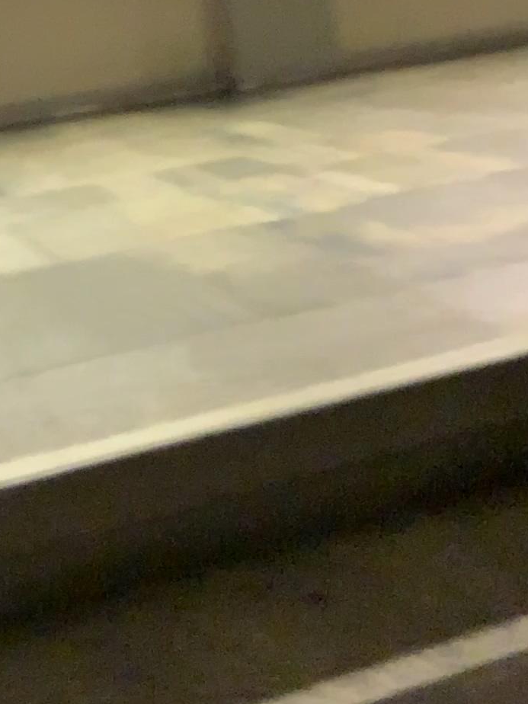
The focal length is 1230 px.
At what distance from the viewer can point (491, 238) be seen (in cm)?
195

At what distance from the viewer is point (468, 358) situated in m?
1.40

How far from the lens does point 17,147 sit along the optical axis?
357 cm

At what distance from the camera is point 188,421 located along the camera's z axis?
1.32 meters

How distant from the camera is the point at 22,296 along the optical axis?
6.22 ft

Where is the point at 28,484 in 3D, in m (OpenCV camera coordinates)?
(-0.23, 0.13, 1.21)

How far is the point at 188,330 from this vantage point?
1.64m

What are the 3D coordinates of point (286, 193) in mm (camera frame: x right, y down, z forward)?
(44, -323, 2489)

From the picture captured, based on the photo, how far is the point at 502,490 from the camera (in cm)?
147

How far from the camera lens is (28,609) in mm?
1282

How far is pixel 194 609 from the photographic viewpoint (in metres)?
1.27

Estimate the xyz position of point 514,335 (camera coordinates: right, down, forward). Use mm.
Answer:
(294, -20, 1478)
